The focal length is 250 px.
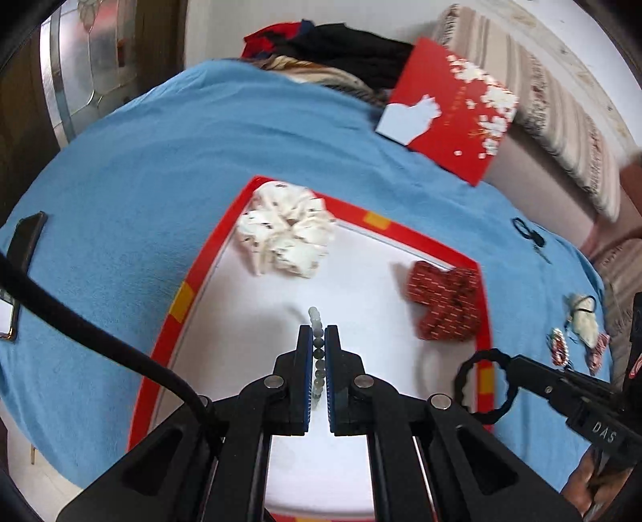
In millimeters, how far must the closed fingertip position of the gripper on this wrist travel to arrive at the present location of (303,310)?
58

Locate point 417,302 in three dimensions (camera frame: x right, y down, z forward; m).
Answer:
(0.088, 0.030, 0.208)

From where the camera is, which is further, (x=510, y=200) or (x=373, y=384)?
(x=510, y=200)

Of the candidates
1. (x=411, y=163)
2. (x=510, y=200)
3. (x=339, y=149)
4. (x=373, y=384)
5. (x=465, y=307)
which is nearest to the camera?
(x=373, y=384)

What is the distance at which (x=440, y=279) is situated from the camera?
20.7cm

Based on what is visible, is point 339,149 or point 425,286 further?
point 339,149

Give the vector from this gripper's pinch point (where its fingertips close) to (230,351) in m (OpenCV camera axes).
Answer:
(-0.062, 0.023, 0.027)

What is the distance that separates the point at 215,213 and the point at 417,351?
22.4 cm

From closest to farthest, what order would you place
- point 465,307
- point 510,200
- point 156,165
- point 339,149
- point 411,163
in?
point 465,307 → point 156,165 → point 339,149 → point 411,163 → point 510,200

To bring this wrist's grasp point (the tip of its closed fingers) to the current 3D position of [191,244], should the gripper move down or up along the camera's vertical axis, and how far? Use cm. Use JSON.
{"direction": "up", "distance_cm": 5.7}

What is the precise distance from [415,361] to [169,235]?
9.63 inches

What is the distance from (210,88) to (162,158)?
0.247 m

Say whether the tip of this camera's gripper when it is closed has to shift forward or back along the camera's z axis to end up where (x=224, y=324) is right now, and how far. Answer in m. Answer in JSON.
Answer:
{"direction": "forward", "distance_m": 0.035}

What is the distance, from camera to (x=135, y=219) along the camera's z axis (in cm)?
19.1

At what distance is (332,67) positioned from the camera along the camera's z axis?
439 millimetres

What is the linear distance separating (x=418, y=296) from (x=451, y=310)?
0.109 feet

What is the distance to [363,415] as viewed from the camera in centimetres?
6.8

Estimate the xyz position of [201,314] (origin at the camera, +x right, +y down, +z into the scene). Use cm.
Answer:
(-8.7, 3.3, 16.5)

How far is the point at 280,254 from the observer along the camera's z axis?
0.158m

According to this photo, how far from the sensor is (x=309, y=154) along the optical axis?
0.995ft

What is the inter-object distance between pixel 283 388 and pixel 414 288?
0.166 meters

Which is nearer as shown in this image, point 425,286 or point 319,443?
point 319,443

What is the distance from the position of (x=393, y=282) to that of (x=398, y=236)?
0.170 feet

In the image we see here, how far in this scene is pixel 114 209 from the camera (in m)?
0.190

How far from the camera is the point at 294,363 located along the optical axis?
0.091 m

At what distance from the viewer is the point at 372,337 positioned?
0.191 metres

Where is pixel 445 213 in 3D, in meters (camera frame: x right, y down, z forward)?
(0.179, -0.079, 0.314)
